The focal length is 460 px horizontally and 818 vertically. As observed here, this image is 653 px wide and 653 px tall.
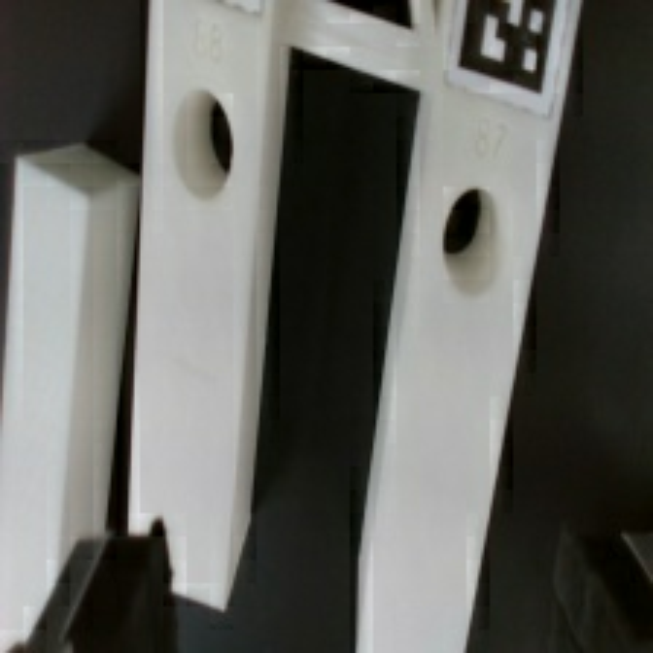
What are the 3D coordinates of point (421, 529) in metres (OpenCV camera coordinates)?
(0.025, 0.033, 0.130)

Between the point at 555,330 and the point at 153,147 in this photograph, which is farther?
the point at 555,330

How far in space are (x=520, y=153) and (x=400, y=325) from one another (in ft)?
0.125

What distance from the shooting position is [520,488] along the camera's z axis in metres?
0.158

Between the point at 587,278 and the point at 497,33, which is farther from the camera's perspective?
the point at 587,278

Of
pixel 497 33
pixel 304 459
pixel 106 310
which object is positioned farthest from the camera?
pixel 304 459

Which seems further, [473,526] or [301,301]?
[301,301]

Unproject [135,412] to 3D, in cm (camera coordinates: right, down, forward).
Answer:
(-5.5, 1.5, 13.1)

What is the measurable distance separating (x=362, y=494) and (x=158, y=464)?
6.9 centimetres

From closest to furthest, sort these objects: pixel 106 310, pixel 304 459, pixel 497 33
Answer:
pixel 497 33 → pixel 106 310 → pixel 304 459

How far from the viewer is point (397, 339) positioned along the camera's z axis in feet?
0.420

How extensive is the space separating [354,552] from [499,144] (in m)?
0.095

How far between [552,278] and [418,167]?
0.054 m

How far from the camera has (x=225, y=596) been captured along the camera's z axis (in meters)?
0.139

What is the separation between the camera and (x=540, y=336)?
0.491 ft

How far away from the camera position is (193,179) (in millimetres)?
126

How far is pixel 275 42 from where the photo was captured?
11.8 centimetres

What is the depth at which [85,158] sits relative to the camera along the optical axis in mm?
143

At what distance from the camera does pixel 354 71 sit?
0.464 feet

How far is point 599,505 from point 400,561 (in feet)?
0.247

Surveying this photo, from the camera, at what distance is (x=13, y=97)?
151mm

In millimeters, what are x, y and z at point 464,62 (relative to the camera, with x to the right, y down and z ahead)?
(32, -35, 111)
